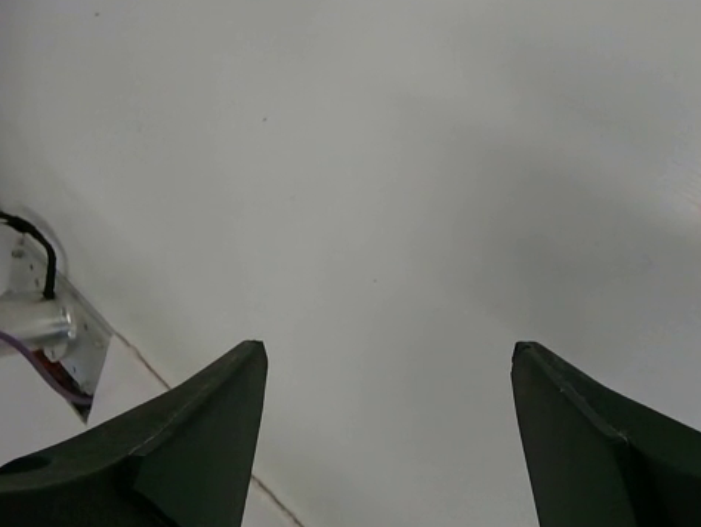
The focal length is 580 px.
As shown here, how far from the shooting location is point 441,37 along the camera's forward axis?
381mm

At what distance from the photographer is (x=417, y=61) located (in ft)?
1.287

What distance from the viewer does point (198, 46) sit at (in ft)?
1.696

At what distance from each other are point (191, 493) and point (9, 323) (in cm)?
62.2

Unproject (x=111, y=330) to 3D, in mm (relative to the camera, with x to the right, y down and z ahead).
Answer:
(-252, 71, 635)

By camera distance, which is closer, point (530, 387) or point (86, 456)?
point (86, 456)

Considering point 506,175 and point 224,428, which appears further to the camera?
point 506,175

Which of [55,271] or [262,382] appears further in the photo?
[55,271]

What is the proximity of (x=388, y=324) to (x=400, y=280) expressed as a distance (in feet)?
0.116

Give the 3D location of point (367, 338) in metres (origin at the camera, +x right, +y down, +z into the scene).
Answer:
(0.013, 0.056, 0.440)

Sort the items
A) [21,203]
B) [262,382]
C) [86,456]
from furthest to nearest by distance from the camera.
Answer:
[21,203]
[262,382]
[86,456]

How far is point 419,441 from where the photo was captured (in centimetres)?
42.1

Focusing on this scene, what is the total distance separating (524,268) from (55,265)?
536 mm

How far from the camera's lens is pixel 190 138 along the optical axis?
535mm

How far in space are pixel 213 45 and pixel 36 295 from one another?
359mm

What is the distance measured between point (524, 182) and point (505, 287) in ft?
0.223

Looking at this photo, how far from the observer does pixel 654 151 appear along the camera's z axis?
0.310 m

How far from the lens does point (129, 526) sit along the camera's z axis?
7.6 centimetres

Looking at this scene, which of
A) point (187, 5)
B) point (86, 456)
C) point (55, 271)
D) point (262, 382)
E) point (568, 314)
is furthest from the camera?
point (55, 271)

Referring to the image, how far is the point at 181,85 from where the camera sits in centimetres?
53.5

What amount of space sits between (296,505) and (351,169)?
0.952ft

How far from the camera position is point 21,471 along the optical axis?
0.075m

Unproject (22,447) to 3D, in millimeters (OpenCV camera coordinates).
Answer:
(-422, 238, 780)
